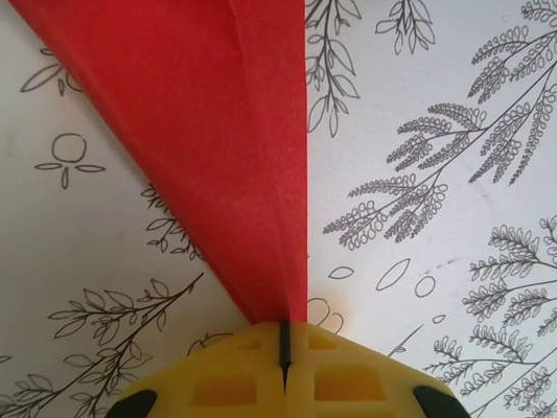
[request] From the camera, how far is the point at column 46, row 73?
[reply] 7.0 centimetres
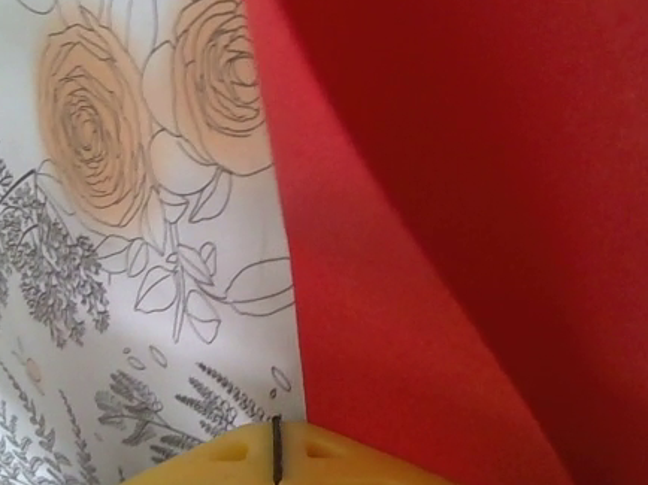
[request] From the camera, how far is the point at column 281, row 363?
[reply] 9.2 centimetres
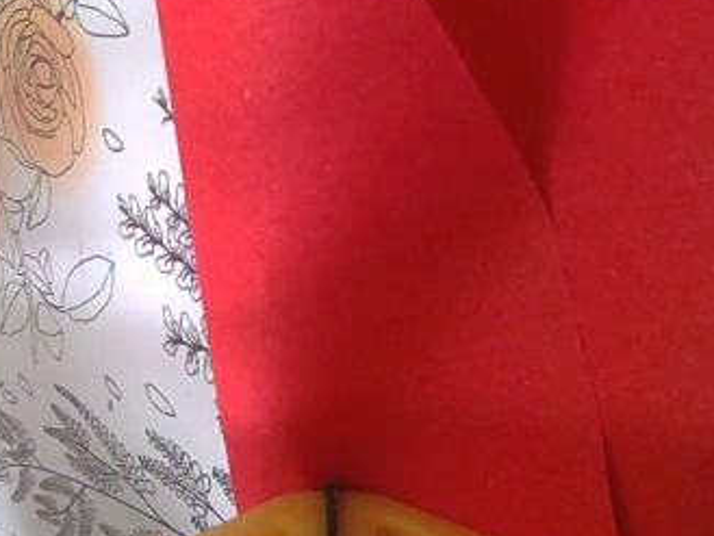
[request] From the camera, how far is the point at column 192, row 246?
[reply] 10.3 centimetres
